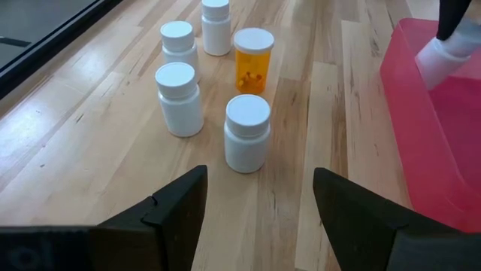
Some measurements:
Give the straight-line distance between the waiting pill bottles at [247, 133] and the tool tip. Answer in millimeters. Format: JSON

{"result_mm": 85}

